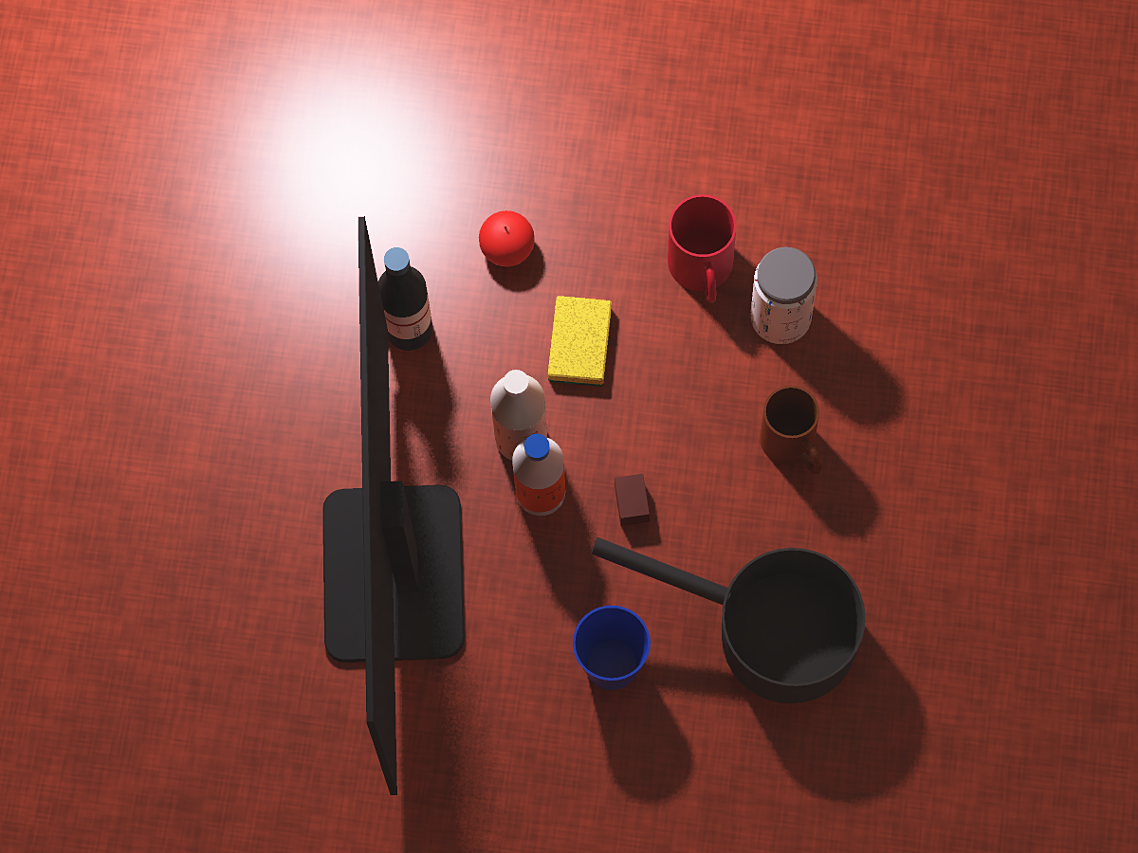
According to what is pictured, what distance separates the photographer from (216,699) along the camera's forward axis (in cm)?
376.4

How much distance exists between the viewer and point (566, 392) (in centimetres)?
388.5

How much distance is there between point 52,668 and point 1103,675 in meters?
1.27

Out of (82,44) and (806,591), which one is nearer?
(806,591)

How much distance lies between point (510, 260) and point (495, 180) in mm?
136

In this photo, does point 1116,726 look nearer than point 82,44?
Yes

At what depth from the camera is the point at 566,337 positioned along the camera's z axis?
3882 mm

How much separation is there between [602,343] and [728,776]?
1.855 ft

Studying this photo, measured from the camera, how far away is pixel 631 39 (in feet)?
13.27

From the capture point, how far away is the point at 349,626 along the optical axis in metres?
3.78

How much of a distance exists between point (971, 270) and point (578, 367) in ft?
1.69

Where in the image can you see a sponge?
[579,341]

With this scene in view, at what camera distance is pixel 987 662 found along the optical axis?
12.344 feet

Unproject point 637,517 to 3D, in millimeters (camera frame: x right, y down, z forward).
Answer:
(84, 111, 3802)

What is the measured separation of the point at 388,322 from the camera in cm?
383.7

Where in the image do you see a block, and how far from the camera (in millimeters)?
(632, 499), 3805 millimeters

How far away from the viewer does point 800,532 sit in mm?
3821

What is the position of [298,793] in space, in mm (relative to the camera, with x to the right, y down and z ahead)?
(-324, 440, 3724)

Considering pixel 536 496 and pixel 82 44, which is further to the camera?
pixel 82 44
